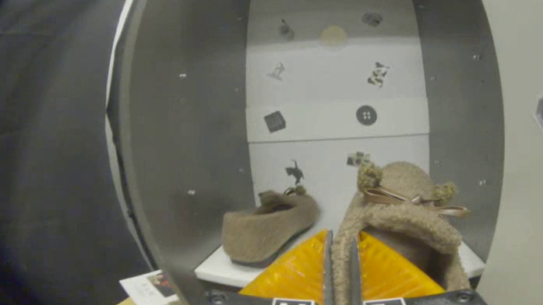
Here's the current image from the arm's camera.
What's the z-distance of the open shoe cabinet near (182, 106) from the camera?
29.8 centimeters
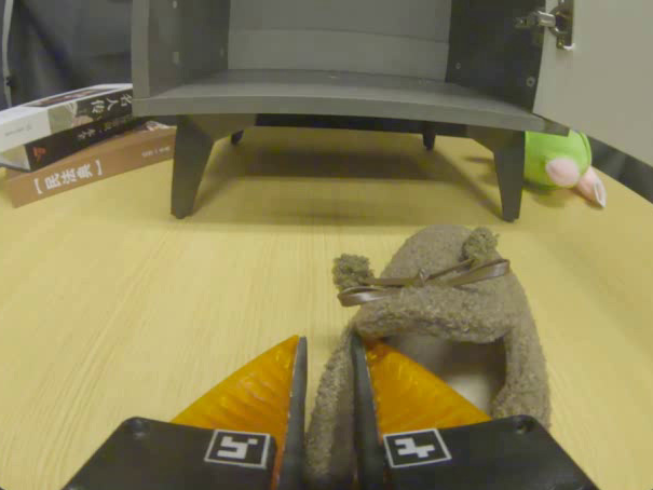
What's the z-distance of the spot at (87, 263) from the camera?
24.7 centimeters
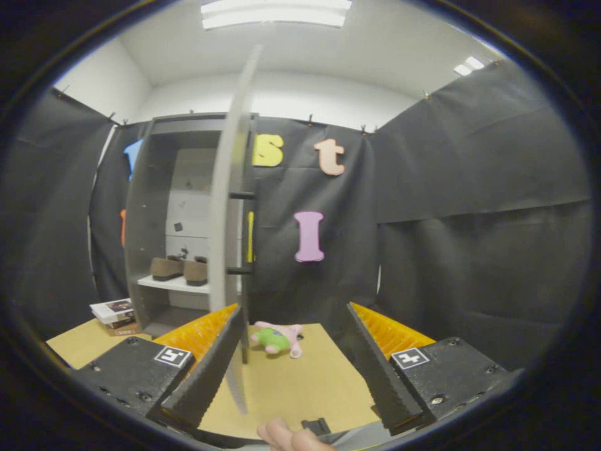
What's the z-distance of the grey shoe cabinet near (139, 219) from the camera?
52.2 centimeters
